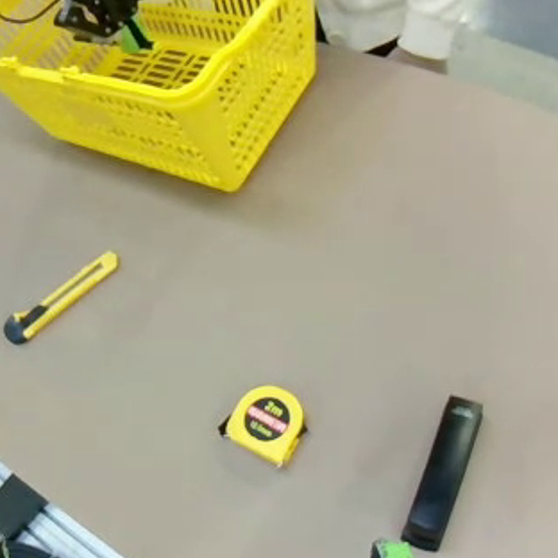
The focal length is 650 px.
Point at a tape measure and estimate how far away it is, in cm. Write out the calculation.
Position in the image: (267, 421)
Endpoints: (238, 403), (299, 438)
Size in pixels = √((299 - 238)² + (438 - 403)²) = 70 px
True size ≈ 6.0 cm
Distance from the camera = focal length × true size / size in pixels = 650 × 6.0 / 70 = 55.7 cm
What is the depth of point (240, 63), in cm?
52.1
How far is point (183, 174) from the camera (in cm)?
65.8
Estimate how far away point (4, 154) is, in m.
0.81
